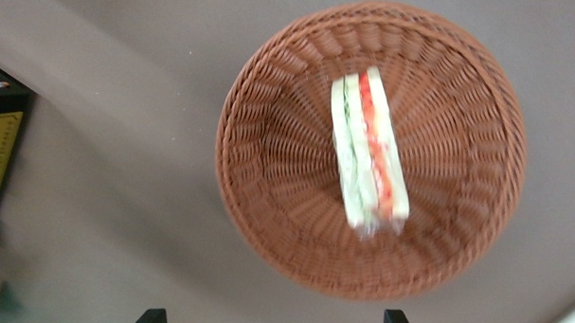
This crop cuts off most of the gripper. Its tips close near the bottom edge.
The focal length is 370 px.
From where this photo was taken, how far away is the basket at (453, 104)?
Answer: 14 inches
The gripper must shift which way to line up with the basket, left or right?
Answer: right
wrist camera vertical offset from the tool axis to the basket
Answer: up: 4 inches
